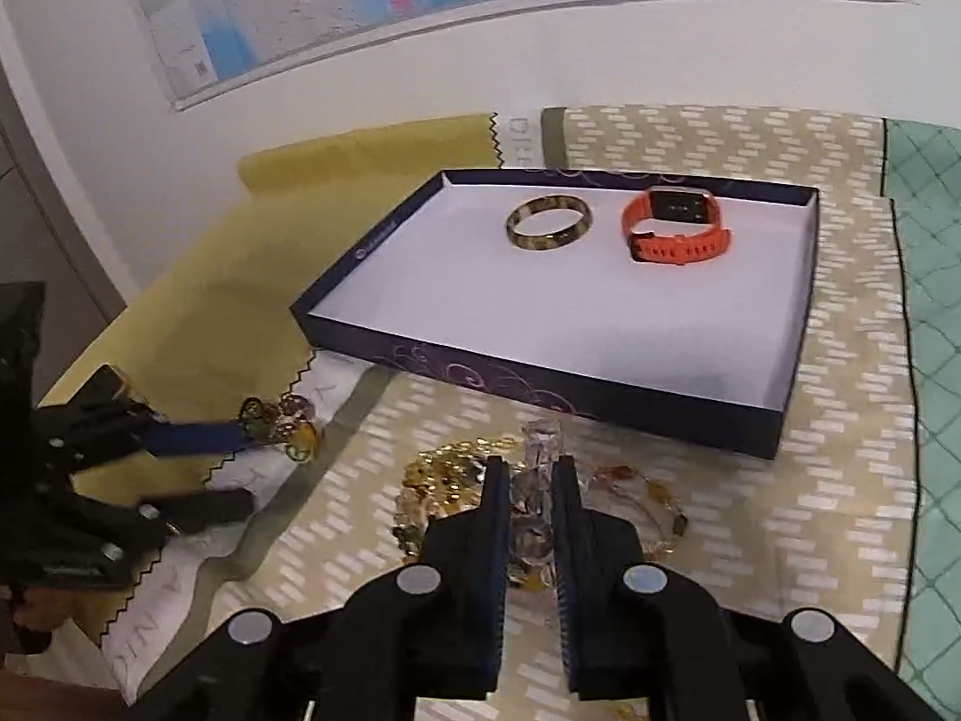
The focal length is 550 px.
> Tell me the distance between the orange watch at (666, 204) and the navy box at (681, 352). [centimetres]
Around 12.7cm, point to point.
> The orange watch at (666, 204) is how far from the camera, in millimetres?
The camera is 350mm from the orange watch at (666, 204).
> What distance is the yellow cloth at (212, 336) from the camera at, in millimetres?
Estimated at 396mm.
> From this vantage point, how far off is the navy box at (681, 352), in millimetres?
The camera is 268mm from the navy box at (681, 352).
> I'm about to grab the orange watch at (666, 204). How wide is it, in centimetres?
I'd put it at 6.7cm.
